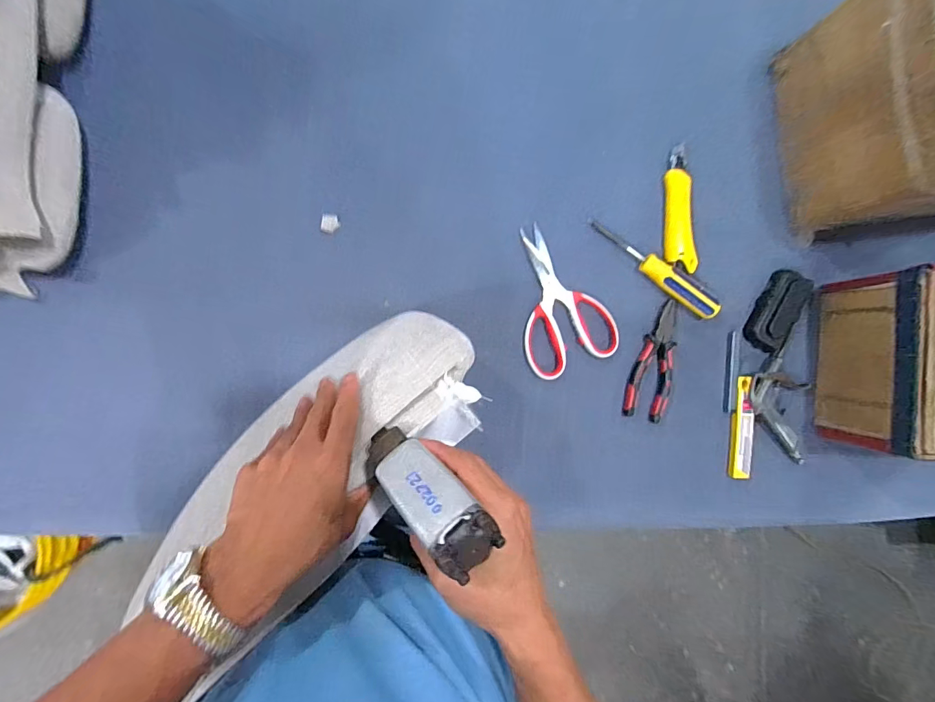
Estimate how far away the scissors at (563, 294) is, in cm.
53.6
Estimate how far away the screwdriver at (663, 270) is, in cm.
54.6
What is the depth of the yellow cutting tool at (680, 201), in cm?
55.2
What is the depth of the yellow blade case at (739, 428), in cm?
57.2
